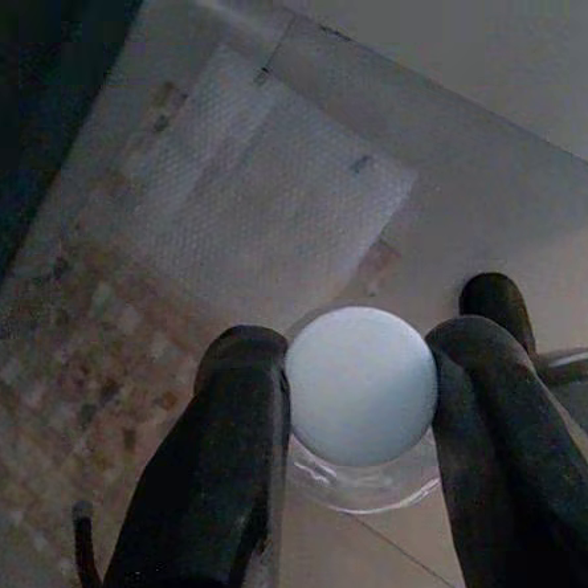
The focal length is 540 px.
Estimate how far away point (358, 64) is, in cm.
61.0
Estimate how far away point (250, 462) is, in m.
0.06
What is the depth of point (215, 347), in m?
0.09
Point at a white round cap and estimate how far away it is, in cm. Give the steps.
Location: (360, 370)
Edges: (361, 307), (361, 465)
Span in pixels = 465 - 307 = 158 px
Physical span ≈ 2.6 cm
Depth = focal length · physical span / span in pixels = 540 · 2.6 / 158 = 8.9 cm
